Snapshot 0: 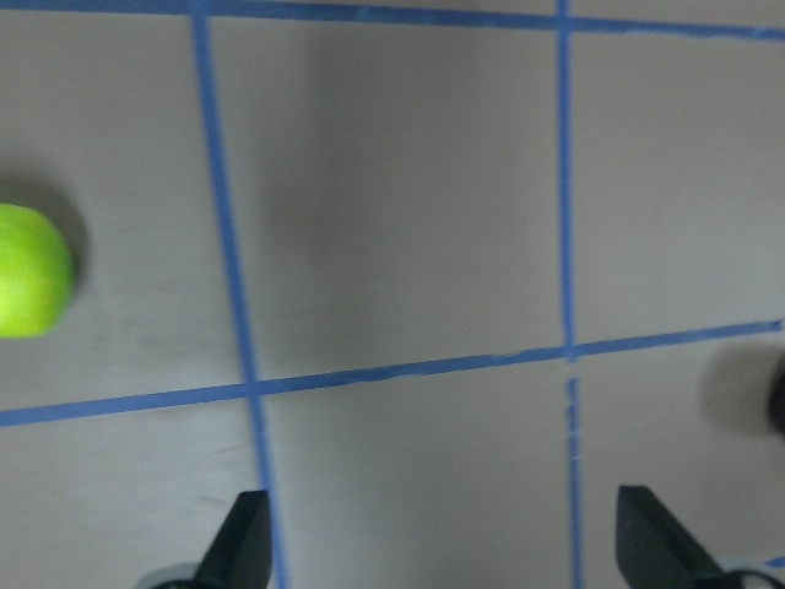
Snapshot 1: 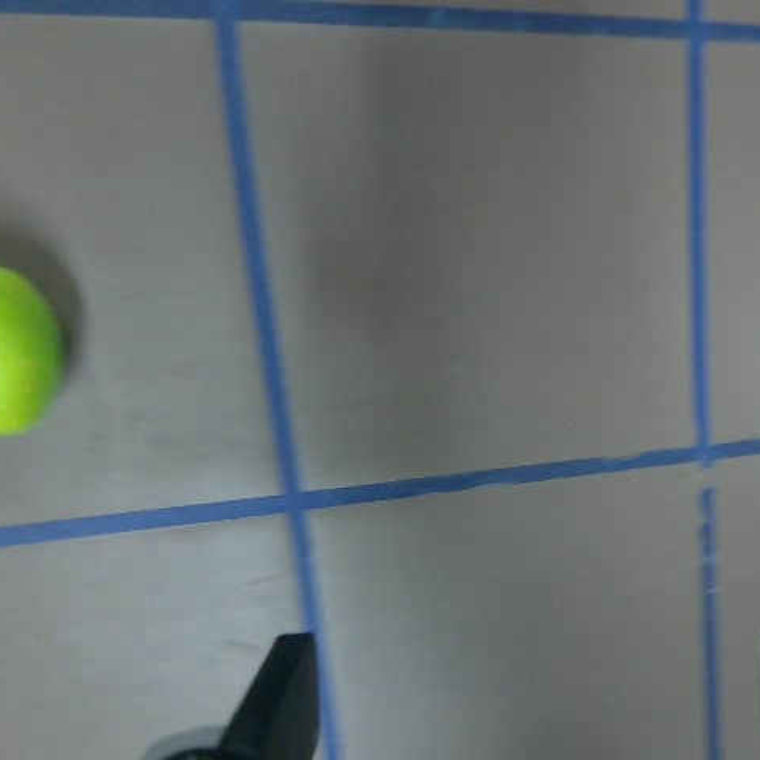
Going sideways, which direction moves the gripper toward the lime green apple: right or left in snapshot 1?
left
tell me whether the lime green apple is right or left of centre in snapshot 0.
left
